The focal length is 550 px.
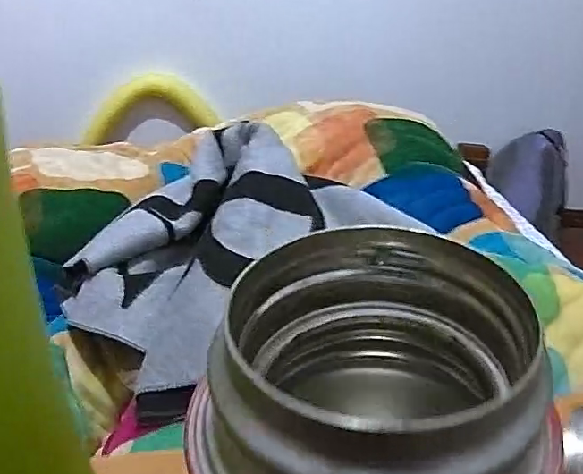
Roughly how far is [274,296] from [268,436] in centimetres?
3.5

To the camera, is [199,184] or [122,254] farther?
[199,184]

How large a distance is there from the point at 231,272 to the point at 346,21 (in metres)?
1.36

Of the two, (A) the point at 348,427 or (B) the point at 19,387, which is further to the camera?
(B) the point at 19,387

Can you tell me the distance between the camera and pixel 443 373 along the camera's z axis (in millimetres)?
101

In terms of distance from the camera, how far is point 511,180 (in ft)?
5.38

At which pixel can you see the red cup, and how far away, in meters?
(368, 470), 0.059 meters

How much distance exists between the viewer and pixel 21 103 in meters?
1.50

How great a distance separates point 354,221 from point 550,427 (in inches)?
16.45

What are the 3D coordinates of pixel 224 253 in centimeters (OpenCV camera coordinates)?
(-5.0, 1.1, 41.4)

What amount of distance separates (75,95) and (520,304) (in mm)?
1662

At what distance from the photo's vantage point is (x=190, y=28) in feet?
4.94

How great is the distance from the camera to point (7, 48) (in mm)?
1414

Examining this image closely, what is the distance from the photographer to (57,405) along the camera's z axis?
0.11 meters

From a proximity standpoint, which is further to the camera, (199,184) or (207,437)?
(199,184)

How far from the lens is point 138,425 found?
32.7cm

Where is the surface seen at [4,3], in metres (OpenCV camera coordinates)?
(-0.842, -0.727, 1.352)

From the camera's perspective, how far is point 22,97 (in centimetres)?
148.8
